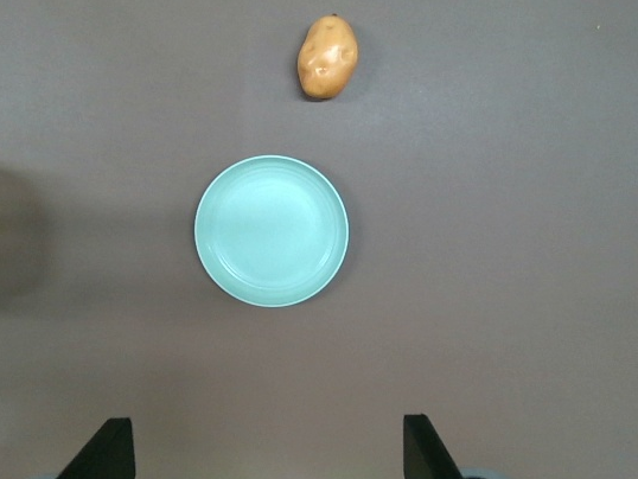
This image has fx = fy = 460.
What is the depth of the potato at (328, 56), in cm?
49.9
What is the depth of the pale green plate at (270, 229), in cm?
59.2
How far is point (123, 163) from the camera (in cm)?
59.2
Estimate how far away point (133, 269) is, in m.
0.623
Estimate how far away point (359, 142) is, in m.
0.584
